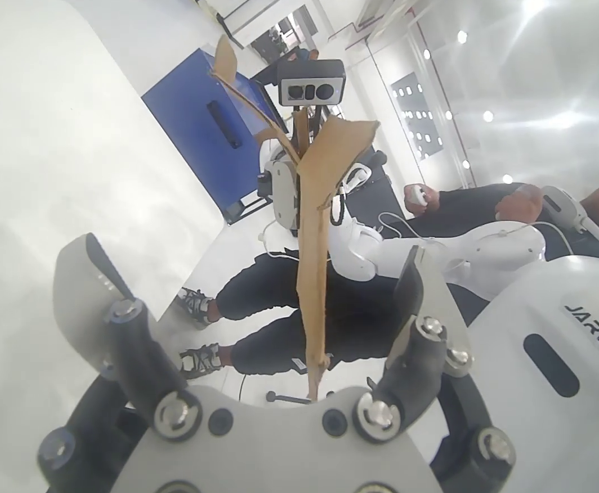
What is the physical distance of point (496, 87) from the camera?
4.938 m

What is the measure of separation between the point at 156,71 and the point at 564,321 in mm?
2879

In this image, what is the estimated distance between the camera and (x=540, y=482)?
0.776 feet

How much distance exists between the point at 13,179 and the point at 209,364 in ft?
3.648

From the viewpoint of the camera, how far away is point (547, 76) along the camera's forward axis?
3.996 metres

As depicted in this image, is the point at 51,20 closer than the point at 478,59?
Yes

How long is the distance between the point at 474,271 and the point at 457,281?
0.038 m

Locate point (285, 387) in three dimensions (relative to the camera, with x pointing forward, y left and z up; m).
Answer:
(1.864, 0.099, -0.970)

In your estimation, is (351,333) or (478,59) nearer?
(351,333)

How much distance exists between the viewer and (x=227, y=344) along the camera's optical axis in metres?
1.501

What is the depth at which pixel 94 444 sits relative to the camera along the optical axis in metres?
0.063

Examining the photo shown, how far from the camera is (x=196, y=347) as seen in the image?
4.253 feet

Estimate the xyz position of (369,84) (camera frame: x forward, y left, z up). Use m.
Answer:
(6.604, -1.758, 4.045)

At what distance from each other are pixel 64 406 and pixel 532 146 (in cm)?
667.5

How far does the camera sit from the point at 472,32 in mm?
4808

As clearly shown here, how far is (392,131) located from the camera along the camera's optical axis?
6746 millimetres

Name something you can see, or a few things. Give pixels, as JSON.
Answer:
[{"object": "carton", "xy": [311, 253]}]

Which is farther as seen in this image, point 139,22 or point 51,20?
point 139,22
